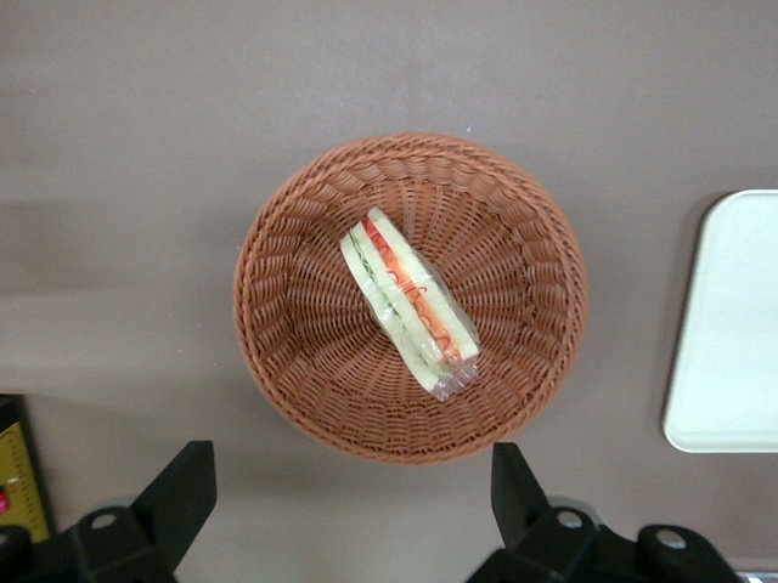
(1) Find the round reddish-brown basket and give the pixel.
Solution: (292, 378)
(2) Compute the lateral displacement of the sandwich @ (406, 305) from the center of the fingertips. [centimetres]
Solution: 2.4cm to the right
